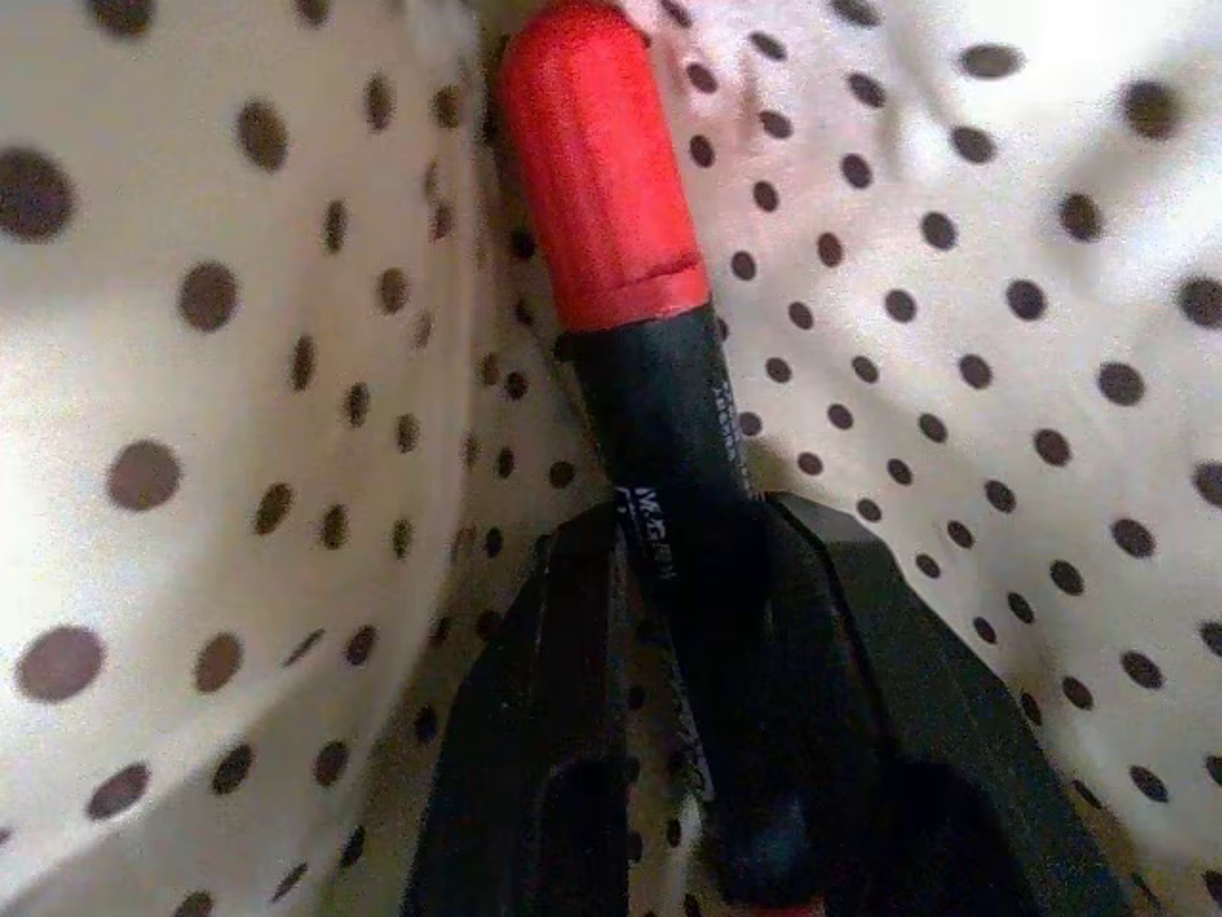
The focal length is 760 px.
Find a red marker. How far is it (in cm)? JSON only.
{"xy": [592, 170], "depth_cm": 8.1}
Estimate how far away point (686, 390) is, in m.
0.087
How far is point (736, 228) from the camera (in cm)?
9.8
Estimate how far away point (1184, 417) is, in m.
0.076
